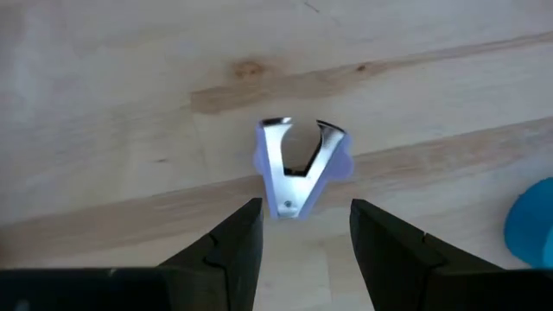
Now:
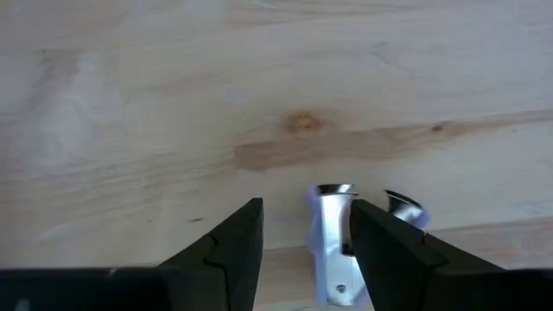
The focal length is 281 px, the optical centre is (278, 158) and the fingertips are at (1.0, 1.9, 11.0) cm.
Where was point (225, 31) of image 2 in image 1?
out of view
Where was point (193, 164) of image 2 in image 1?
[152, 111]
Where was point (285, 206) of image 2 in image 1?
[236, 143]
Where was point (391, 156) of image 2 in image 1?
[324, 94]
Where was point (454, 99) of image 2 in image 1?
[373, 43]
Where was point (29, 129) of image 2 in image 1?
out of view
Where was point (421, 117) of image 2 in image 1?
[347, 59]
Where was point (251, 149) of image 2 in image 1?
[205, 94]
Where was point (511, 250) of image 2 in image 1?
[420, 165]
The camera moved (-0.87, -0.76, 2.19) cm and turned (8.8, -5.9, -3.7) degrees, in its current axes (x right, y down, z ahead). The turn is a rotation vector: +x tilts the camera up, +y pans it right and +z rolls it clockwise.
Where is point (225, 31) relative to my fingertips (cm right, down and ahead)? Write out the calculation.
Same point in image 1: out of view, so can't triangulate
Estimated depth: about 11.4 cm
Right of the camera = (x - centre x) * depth / focal length = (225 - 278) * 11.4 / 281 = -2.2 cm
Down from the camera = (y - centre y) * depth / focal length = (31 - 158) * 11.4 / 281 = -5.2 cm
Offset = (right, down, depth) - fingertips = (-2.2, -5.2, 11.4) - (1.0, 1.9, 11.0) = (-3.2, -7.1, 0.4) cm
Between the fingers? no
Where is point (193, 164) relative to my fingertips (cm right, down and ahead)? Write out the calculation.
Same point in image 1: (152, 111)
Lens distortion: small
Without the rotation = (152, 111) rotated by (-8.8, 5.9, 3.7) degrees = (189, 149)
Shift in y = 149 - 164 = -15 px
Pixels from centre = 149 - 158 = -9 px
Depth = (focal length * move down - pixels from centre * move ahead) / shift = (281 * (-0.76) - (-9) * 2.19) / (-15) = (-213.56 - (-19.71)) / (-15) = -193.85 / (-15) = 12.9 cm
Right of the camera = (x - centre x) * depth / focal length = (193 - 278) * 12.9 / 281 = -3.9 cm
Down from the camera = (y - centre y) * depth / focal length = (164 - 158) * 12.9 / 281 = 0.3 cm
Offset = (right, down, depth) - fingertips = (-3.9, 0.3, 12.9) - (1.0, 1.9, 11.0) = (-4.9, -1.6, 1.9) cm
Between the fingers? no
